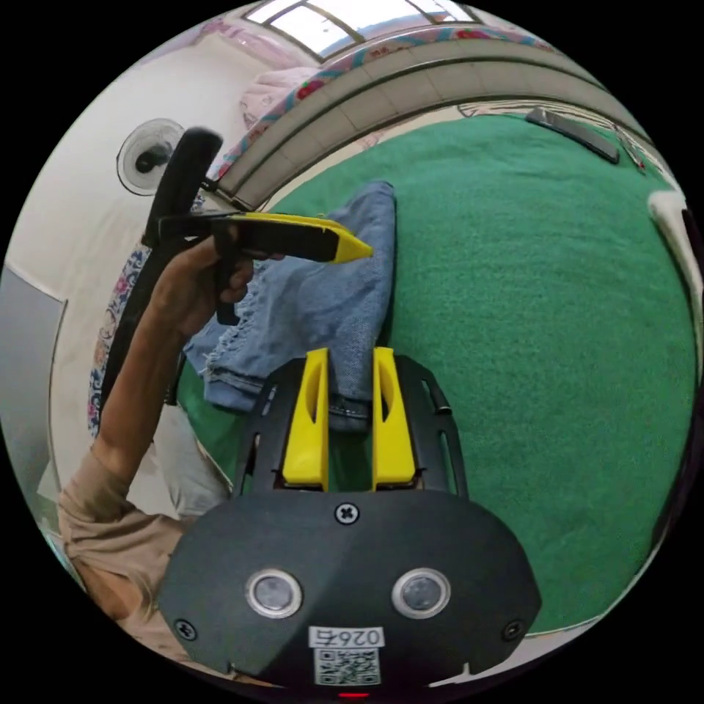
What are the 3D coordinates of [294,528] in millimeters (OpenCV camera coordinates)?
(-15, 44, 41)

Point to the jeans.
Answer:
(315, 301)

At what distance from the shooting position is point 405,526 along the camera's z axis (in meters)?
0.04

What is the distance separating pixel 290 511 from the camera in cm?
4.5

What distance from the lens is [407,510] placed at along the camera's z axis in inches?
1.78

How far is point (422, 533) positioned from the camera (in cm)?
3.9

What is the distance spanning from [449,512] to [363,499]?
0.98 inches

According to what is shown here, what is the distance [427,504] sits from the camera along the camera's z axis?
0.151ft

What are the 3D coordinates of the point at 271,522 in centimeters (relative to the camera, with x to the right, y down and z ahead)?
(-2.2, 4.4, 4.2)

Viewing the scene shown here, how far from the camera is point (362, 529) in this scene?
0.04 m

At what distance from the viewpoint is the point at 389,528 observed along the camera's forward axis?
0.04 meters

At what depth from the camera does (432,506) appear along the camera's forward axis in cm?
4.6
